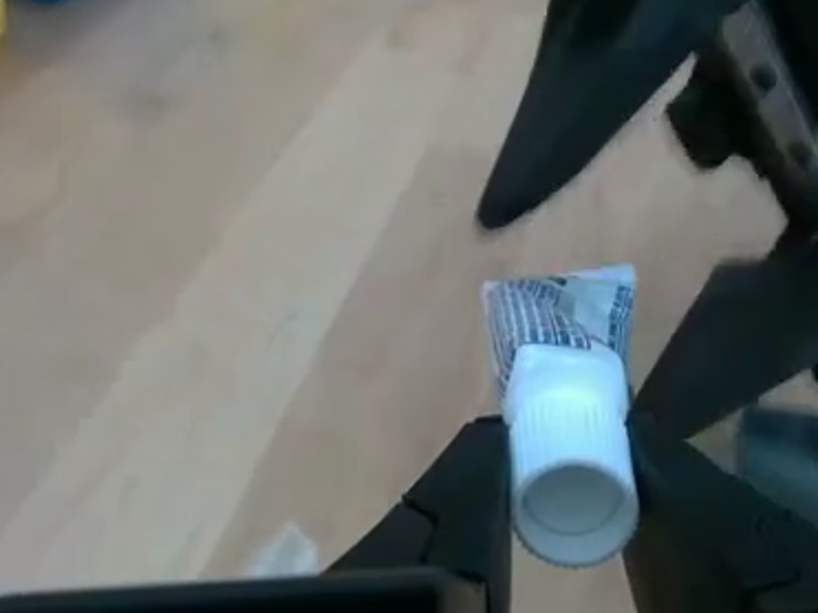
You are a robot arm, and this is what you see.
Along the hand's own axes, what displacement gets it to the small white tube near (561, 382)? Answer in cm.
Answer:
left by 0.1, up by 1.2, back by 0.4
